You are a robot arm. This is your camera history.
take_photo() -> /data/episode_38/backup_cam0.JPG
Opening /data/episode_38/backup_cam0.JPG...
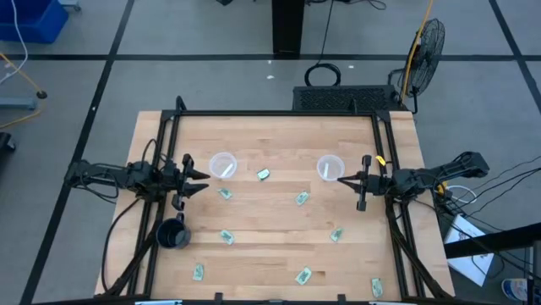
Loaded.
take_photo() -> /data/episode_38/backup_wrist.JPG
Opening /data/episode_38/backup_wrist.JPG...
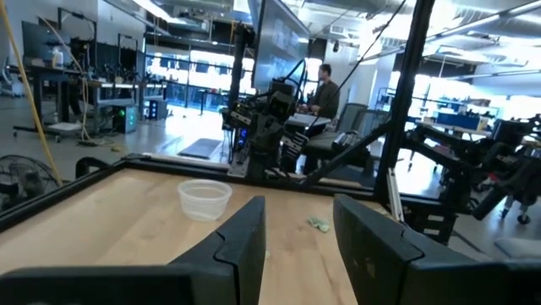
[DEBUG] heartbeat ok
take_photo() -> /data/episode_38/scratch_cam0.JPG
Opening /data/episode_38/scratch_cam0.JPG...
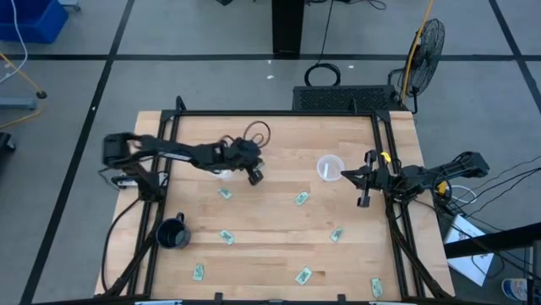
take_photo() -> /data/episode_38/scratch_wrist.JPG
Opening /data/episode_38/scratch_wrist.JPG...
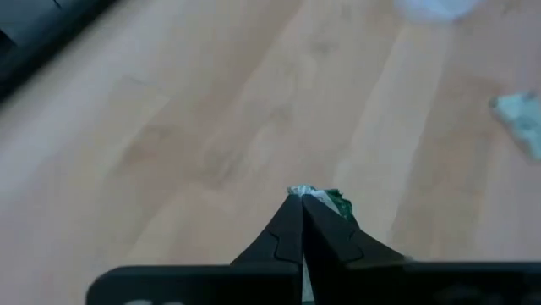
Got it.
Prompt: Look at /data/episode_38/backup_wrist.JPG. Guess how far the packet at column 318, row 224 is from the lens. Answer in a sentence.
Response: It's 23.1 inches away.

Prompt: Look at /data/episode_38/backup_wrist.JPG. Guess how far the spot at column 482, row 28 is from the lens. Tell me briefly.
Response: About 162.4 inches from the camera.

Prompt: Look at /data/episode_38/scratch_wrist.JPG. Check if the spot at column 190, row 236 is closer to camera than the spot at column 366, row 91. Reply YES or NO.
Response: YES

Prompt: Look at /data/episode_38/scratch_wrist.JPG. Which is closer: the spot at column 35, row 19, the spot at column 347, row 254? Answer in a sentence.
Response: I'd say the spot at column 347, row 254.

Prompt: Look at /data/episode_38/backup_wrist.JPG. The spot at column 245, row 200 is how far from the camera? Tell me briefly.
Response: Roughly 25.7 inches from the viewpoint.

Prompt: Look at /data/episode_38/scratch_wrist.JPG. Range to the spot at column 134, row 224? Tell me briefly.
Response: Somewhere near 7.0 inches.

